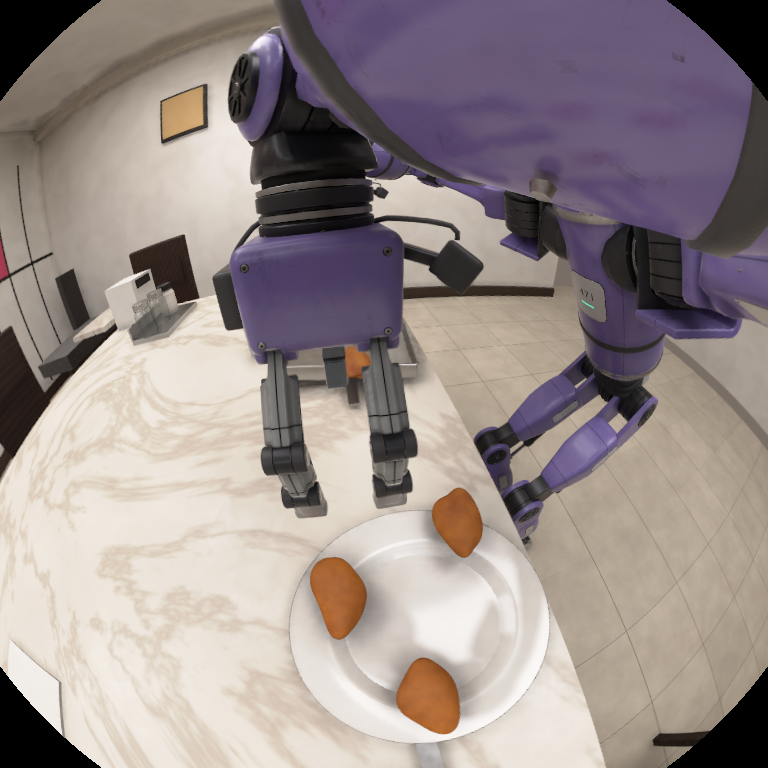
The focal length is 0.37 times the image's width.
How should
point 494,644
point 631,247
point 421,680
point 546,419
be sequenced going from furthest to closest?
point 546,419 → point 631,247 → point 494,644 → point 421,680

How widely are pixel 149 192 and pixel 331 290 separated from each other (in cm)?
338.7

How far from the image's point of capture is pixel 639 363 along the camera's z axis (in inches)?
17.34

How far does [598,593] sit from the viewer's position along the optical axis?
710mm

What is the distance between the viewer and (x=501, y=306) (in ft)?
9.56

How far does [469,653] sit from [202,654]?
299mm

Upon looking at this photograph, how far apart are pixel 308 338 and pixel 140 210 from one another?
3447mm

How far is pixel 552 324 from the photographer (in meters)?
2.60

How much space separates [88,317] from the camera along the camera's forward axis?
213.2 cm

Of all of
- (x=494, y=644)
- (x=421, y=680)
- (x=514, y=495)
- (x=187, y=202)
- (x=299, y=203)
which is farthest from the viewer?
(x=187, y=202)

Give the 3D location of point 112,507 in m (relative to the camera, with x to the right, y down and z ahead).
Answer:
(-0.474, 0.215, 0.307)

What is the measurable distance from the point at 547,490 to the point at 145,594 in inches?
33.12

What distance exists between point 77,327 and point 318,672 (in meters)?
4.08

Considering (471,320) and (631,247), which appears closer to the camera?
(631,247)

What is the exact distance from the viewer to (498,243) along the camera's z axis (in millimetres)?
2820

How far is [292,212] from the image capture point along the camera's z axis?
0.11 meters

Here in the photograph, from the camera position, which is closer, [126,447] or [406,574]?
[406,574]

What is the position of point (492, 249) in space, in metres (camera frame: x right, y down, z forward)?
(1.231, -1.526, 2.857)

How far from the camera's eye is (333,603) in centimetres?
20.8

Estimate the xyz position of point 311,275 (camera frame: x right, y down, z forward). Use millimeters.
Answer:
(-31, -46, 114)

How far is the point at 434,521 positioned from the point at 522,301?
11.205 ft

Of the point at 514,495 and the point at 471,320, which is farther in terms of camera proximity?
the point at 471,320

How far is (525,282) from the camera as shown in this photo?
317.4cm
